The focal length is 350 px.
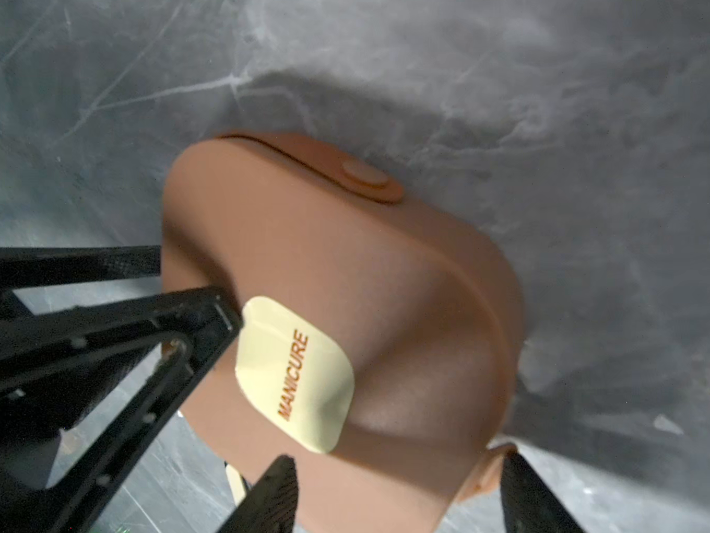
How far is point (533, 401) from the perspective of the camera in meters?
0.09

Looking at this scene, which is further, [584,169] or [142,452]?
[142,452]

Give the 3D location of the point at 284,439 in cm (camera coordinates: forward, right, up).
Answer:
(10.8, -2.1, -4.9)

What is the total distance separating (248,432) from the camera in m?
0.12

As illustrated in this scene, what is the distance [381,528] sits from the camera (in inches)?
3.79

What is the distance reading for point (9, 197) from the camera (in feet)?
0.72

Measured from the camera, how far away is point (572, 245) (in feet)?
0.26

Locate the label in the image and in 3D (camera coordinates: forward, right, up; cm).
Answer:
(294, 373), at (9.7, -1.6, -2.7)

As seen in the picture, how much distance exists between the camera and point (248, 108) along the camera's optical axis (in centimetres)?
11.5

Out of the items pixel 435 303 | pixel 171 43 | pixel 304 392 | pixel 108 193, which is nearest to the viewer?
pixel 435 303

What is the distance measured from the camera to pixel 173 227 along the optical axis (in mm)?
106

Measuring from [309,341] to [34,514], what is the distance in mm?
72

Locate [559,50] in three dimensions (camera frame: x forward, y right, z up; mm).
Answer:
(72, 43, 42)

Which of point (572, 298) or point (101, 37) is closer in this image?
point (572, 298)

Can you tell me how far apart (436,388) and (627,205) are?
0.06m

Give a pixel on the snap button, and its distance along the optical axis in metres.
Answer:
[362, 175], 0.086 metres

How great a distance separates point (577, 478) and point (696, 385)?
0.04m

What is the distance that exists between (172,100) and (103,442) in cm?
10.3

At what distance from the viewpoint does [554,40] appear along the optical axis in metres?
0.07
